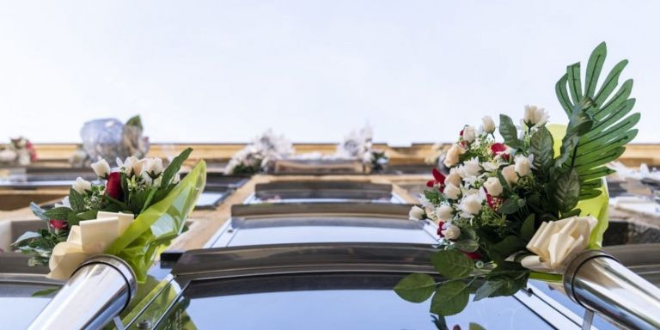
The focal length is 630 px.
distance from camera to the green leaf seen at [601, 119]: 95.6 cm.
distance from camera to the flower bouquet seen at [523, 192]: 96.5 cm.
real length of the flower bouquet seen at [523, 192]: 48.8 cm.
